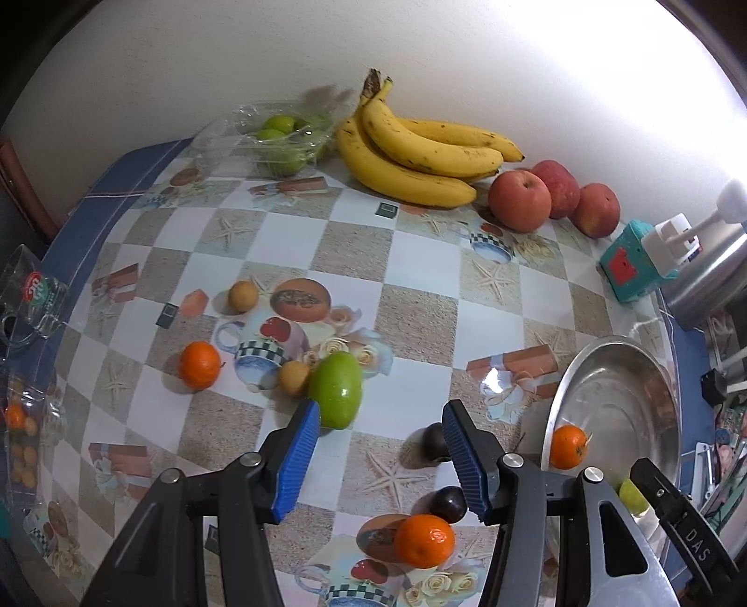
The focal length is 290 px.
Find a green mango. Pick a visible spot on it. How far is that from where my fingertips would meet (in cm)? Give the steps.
Where the fingertips would meet: pixel (377, 403), depth ≈ 13.1 cm
Green mango: pixel (335, 382), depth ≈ 17.6 cm
Forward = object depth − fingertip depth = 17.6 − 13.1 = 4.5 cm
Right of the fingertips ≈ -2.6 cm
Down from the fingertips ≈ -0.1 cm
Distance = √(forward² + right² + down²) = √(4.5² + (-2.6)² + (-0.1)²) = 5.2 cm
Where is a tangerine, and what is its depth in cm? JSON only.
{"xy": [569, 439], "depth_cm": 17.2}
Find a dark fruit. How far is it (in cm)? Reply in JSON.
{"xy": [447, 502], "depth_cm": 16.0}
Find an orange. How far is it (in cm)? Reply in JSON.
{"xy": [424, 540], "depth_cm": 13.8}
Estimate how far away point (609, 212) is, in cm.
26.4
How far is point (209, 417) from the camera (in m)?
0.187
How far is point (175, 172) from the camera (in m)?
0.305
